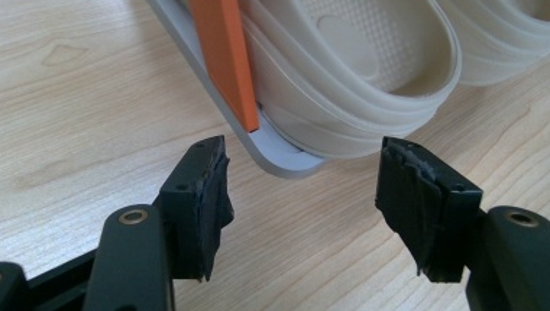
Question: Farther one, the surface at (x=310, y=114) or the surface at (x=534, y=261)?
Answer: surface at (x=310, y=114)

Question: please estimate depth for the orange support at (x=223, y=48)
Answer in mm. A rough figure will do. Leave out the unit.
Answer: 132

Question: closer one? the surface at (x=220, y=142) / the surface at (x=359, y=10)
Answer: surface at (x=220, y=142)

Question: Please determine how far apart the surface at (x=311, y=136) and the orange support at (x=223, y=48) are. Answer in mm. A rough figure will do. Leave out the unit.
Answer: 54

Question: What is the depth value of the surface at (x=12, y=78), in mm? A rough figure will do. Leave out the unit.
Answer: 147

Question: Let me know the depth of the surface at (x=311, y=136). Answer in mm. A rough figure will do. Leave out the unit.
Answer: 144

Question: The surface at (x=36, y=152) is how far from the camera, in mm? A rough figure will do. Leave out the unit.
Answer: 138

